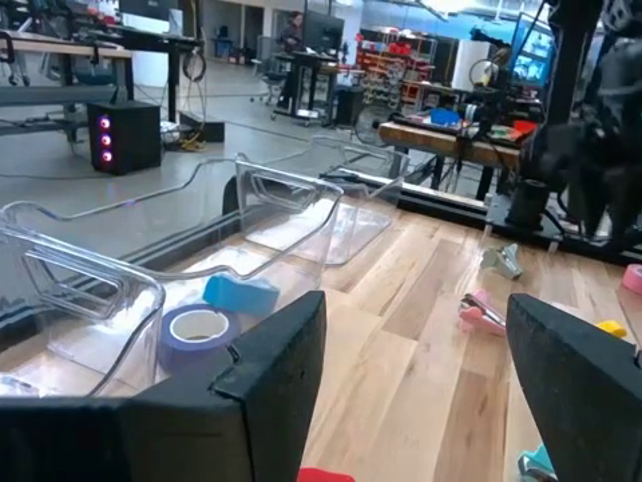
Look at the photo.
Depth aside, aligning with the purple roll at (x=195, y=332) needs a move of 15.2 centimetres to the left and 12.1 centimetres down.
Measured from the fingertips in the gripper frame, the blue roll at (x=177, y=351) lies 15.8 centimetres to the left, 12.4 centimetres down and 17.0 centimetres forward.
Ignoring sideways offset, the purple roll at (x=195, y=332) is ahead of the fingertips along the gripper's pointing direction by 19.1 centimetres.
